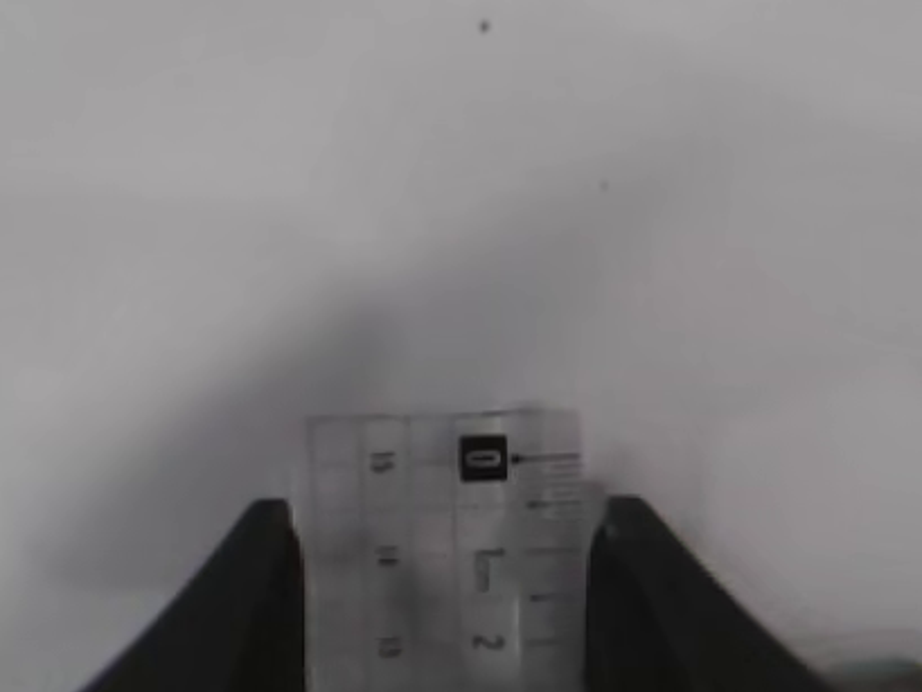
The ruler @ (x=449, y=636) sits 12.4 centimeters from the camera.
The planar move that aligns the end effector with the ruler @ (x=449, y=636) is 0.1 centimeters to the right and 1.2 centimeters down.
